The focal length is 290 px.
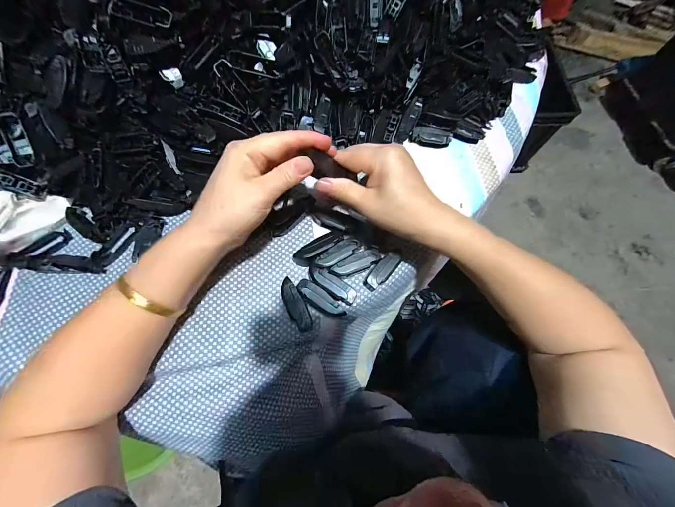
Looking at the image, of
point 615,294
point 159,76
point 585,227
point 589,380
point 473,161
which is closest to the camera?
point 589,380

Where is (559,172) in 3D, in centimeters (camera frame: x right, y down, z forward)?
(115.4, -41.9, 149.2)

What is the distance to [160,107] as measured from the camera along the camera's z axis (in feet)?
0.948

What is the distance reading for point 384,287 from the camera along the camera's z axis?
30.3 centimetres

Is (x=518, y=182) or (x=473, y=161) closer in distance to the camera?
(x=473, y=161)

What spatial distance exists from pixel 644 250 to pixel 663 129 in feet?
1.837

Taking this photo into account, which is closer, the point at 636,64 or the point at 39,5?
the point at 39,5

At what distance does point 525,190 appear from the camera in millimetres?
1284

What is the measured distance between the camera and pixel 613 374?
0.791ft

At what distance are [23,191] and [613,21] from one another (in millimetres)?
2873

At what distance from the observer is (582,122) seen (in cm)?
145.4

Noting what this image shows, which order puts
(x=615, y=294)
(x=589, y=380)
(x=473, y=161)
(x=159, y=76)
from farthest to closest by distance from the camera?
(x=615, y=294) > (x=473, y=161) > (x=159, y=76) > (x=589, y=380)

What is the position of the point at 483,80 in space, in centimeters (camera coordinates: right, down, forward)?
(17.5, -20.8, 34.5)

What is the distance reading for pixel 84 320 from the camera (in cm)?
23.0

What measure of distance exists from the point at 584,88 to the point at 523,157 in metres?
0.921

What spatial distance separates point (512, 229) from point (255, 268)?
1.379 meters

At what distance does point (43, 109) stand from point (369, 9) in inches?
13.90

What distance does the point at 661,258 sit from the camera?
1236 mm

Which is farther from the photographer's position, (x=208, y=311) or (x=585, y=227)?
(x=585, y=227)

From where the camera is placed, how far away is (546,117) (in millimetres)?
1126

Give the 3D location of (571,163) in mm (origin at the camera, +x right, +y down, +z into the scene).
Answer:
(1198, -458, 1467)

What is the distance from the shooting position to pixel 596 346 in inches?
10.01

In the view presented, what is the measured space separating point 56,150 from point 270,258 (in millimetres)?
231
